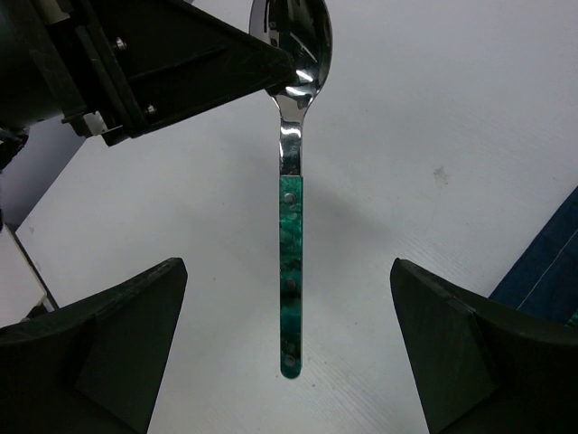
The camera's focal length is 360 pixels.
[INFO] fingers to the spoon forward along the gripper's axis: 4.2 inches.
